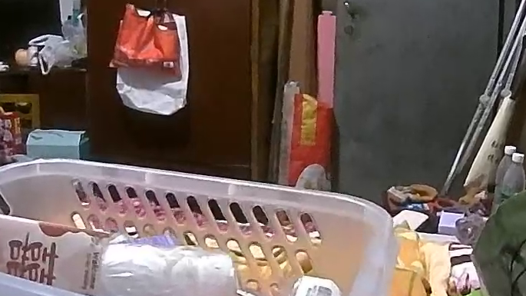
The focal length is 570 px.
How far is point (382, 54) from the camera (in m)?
2.578
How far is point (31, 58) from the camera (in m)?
2.680
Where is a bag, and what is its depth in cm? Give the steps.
Pixel: (147, 41)
Endpoints: (145, 68), (151, 11)
Size in the image = sqrt((151 - 145)**2 + (68 - 11)**2) = 57 px
Physical size ~ 25.1 cm
Distance = focal length * physical size / size in the image = 570 * 25.1 / 57 = 251.0 cm
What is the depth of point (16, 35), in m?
2.855
